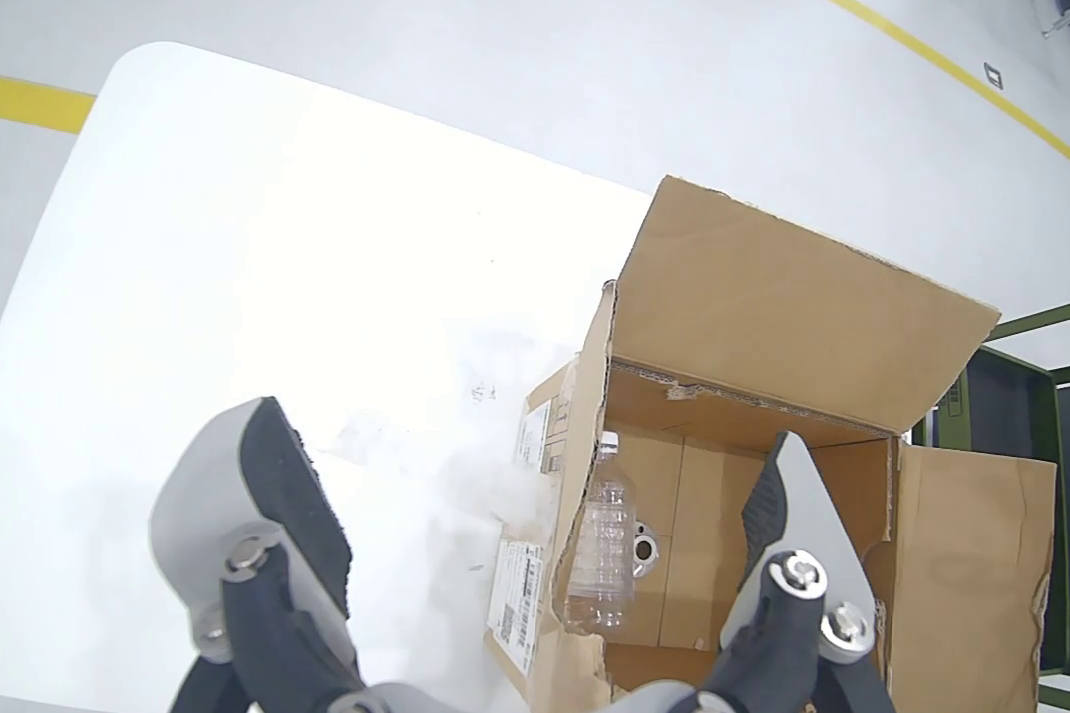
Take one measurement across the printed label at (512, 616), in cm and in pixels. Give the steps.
Actual span ≈ 8.4 cm
Endpoints: (508, 657), (521, 542)
Apparent span = √((521 − 508)² + (657 − 542)²) = 116 px
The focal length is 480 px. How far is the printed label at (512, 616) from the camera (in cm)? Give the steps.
Depth = focal length × actual span / apparent span = 480 × 8.4 / 116 = 34.8 cm
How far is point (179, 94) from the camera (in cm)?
43.0
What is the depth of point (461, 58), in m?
1.208
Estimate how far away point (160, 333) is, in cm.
39.6
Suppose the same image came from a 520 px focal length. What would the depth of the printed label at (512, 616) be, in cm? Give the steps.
Depth = focal length × actual span / apparent span = 520 × 8.4 / 116 = 37.7 cm
